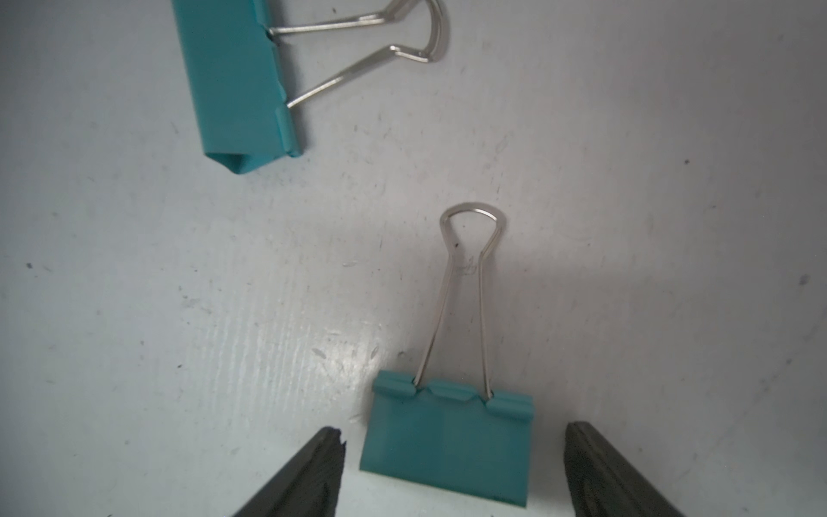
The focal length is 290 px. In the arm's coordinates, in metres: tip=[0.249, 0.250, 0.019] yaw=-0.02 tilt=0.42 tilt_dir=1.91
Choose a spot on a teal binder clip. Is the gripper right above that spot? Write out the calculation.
Teal binder clip: pixel (448, 443)
Going straight down, the gripper lands at: (443, 435)
Offset right in the picture ≈ 0.003 m
Offset up in the picture ≈ 0.002 m
Picture right, in the arm's axes = (cos(yaw), sin(yaw)) = (cos(-0.02), sin(-0.02)) = (1.000, -0.020)
Picture up, in the arm's axes = (-sin(yaw), cos(yaw)) = (0.020, 1.000)
Move = offset right × picture right + offset up × picture up = 0.003 × (1.000, -0.020) + 0.002 × (0.020, 1.000) = (0.003, 0.002) m
Target = tip + move = (0.249, 0.250) + (0.003, 0.002) = (0.252, 0.252) m
Length of the move = √(0.003² + 0.002²) = 0.004 m
Lined up (within 0.02 m)? 0.004 < 0.02, so yes
